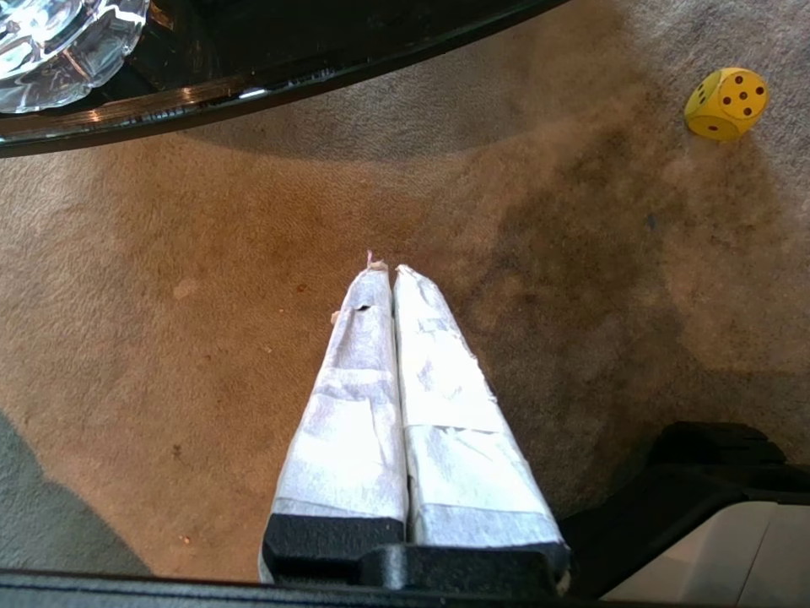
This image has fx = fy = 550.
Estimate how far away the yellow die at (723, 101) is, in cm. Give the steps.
Actual span ≈ 6.4 cm
Opposite edges: (700, 84), (753, 124)
Apparent span = √((753 − 700)² + (124 − 84)²) = 66 px
Depth = focal length × actual span ÷ apparent span = 550 × 6.4 ÷ 66 = 53.3 cm
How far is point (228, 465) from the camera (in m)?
0.598
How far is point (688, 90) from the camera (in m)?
0.579
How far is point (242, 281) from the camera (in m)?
0.595
